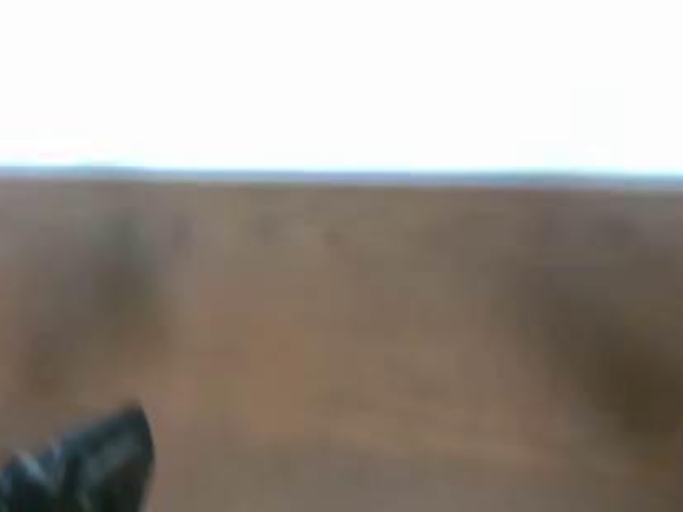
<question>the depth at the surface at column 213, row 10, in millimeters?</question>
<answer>570 millimeters</answer>
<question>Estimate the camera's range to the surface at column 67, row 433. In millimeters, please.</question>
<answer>573 millimeters</answer>
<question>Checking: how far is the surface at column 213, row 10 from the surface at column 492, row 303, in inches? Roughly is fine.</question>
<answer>17 inches</answer>
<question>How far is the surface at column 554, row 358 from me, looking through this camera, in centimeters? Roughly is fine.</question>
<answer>51 centimeters</answer>
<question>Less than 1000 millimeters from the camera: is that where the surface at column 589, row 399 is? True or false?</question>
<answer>true</answer>
